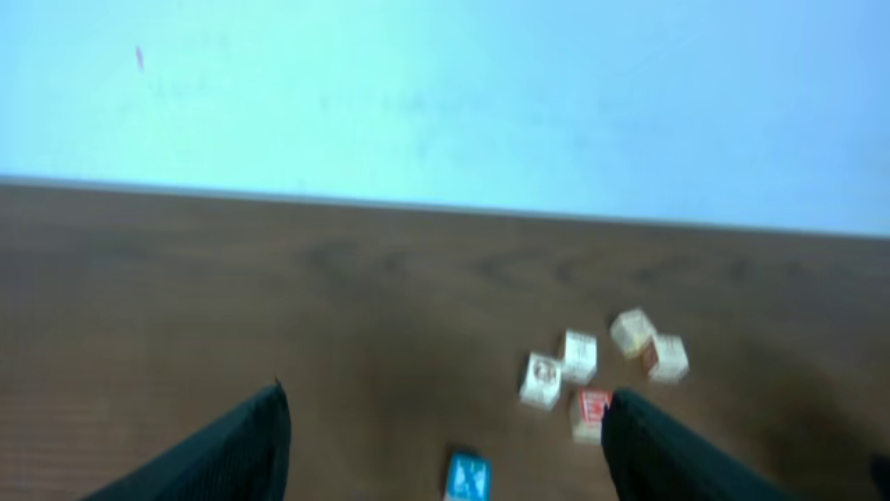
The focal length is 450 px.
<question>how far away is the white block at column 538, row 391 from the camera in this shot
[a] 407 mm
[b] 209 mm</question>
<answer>a</answer>
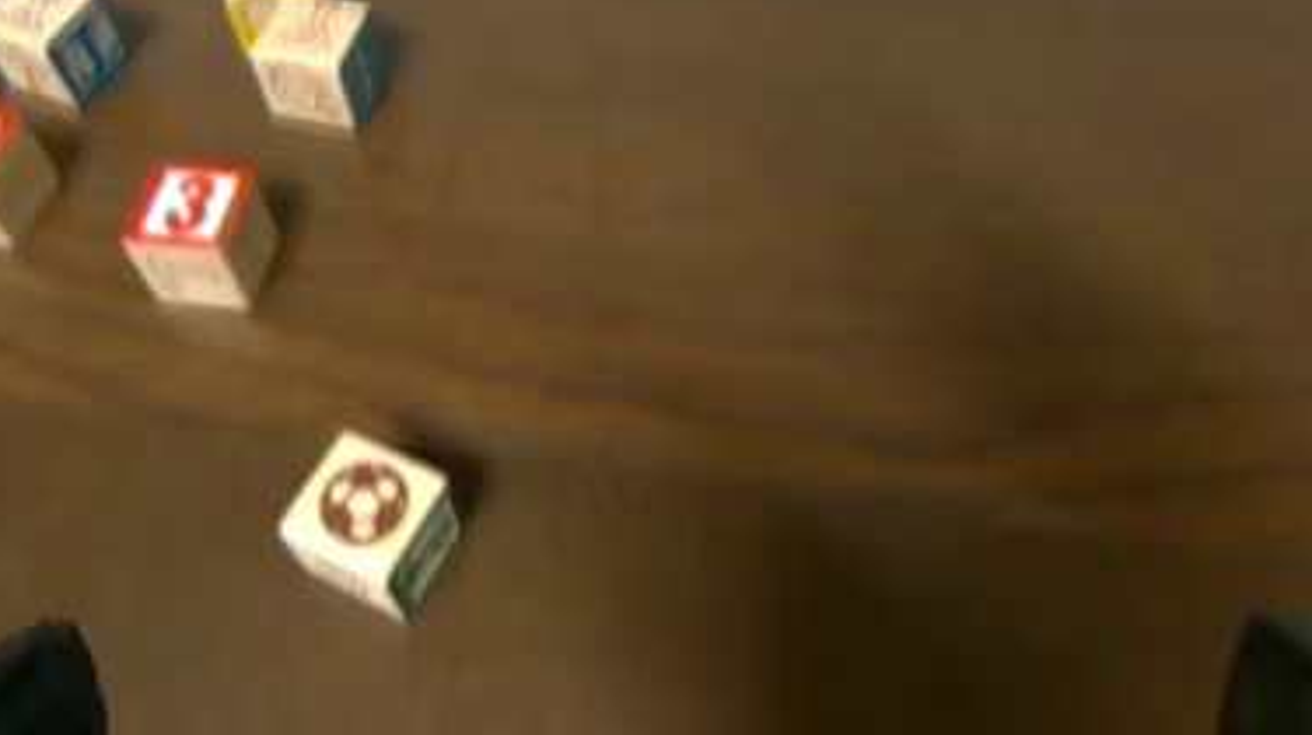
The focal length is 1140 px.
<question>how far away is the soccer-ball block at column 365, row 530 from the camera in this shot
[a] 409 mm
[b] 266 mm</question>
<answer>b</answer>
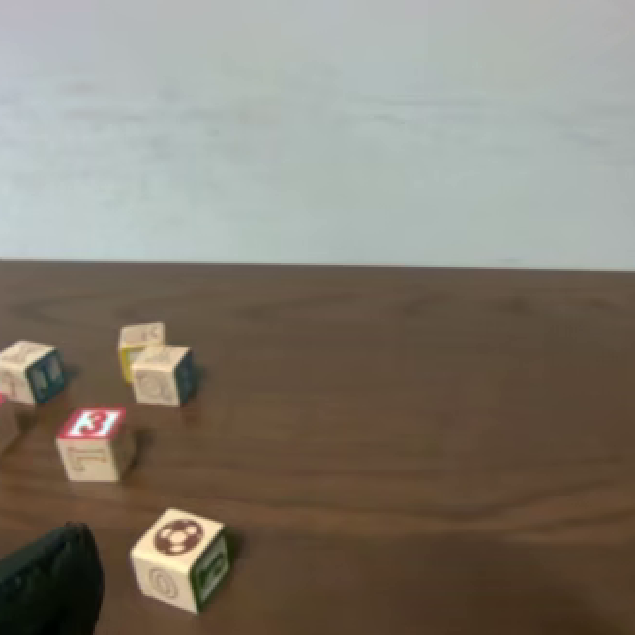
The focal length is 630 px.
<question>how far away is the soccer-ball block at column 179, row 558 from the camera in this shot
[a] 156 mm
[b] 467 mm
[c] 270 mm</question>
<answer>c</answer>
